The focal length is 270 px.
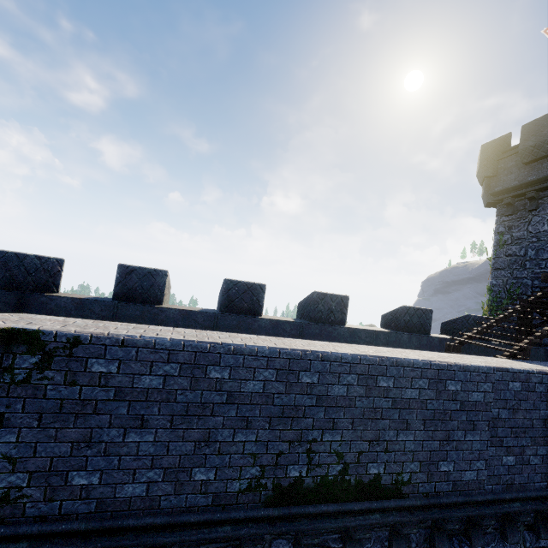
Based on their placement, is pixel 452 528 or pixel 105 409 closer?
pixel 105 409

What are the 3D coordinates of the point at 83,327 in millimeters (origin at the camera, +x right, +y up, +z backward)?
(-2768, -777, -3980)

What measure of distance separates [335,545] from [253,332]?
4936mm

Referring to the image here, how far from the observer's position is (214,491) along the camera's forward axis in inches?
162

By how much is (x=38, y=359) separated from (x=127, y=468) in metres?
1.93

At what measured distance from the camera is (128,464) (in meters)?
3.85

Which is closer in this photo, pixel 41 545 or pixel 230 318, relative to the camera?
pixel 41 545

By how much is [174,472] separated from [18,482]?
1905 millimetres

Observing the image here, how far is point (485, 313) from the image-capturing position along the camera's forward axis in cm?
1422

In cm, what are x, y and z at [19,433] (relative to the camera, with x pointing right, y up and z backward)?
(-329, -206, -354)

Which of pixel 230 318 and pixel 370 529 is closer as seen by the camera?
pixel 370 529

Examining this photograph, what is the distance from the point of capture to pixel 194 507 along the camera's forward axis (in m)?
4.05

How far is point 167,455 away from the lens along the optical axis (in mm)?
3975

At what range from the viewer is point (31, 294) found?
696 cm

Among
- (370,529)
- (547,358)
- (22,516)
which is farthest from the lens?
(547,358)

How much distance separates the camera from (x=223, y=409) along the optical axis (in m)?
4.18

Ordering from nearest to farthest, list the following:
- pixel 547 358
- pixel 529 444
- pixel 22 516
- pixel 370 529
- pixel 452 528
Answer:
1. pixel 22 516
2. pixel 370 529
3. pixel 452 528
4. pixel 529 444
5. pixel 547 358

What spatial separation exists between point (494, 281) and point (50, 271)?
18.5m

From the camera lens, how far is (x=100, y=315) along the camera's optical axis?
7.34 m

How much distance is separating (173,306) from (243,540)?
5.53m

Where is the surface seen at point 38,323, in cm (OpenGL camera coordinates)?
(-333, -69, -386)

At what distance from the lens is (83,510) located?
12.1ft

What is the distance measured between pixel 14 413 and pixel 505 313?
469 inches
